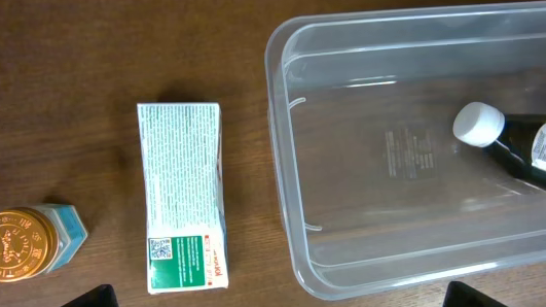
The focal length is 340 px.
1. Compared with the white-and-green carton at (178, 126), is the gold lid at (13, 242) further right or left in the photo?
Left.
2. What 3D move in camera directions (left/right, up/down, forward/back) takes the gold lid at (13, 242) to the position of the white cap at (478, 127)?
Right by 11.3 inches; up by 2.9 inches; forward by 2.7 inches.
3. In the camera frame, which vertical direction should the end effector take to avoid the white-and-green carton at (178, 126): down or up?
Down.
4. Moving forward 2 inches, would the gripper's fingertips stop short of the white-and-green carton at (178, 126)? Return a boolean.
True
